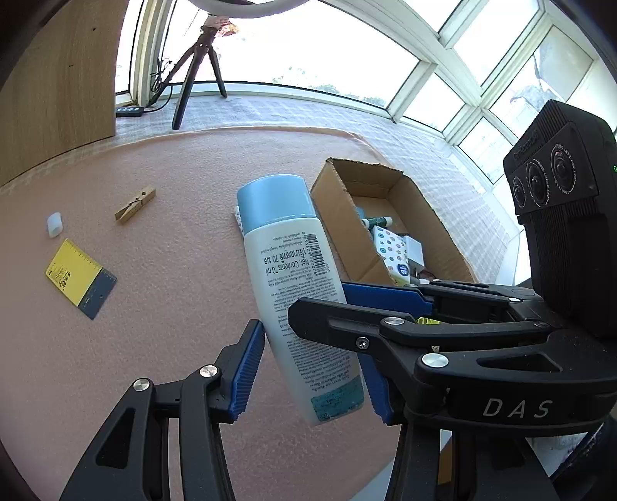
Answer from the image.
<question>Where in the image do you see the clothespin, and how far from the camera (in centimetres)?</question>
<answer>(135, 204), 20 cm</answer>
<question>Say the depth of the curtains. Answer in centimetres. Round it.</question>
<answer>Not visible</answer>
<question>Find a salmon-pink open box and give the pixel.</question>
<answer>Salmon-pink open box not found</answer>
